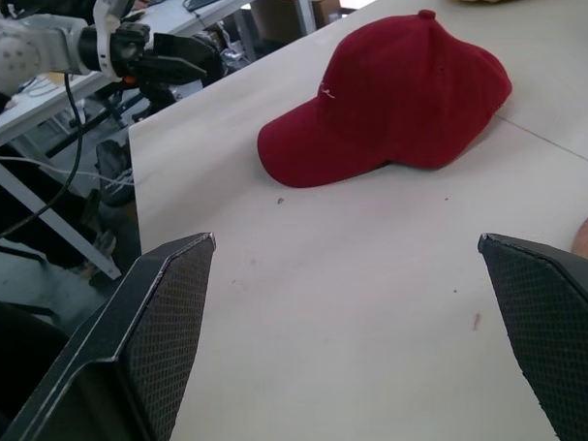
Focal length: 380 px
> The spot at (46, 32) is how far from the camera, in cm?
Estimated at 39.0 cm.
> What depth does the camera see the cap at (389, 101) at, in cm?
Looks like 35.5 cm.
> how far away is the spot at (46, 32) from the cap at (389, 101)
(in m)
Close to 0.357 m.
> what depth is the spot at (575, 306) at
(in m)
I'd estimate 0.066 m.
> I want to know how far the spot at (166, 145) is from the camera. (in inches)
Approximately 22.9 in.
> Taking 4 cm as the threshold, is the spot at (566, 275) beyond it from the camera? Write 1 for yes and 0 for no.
1
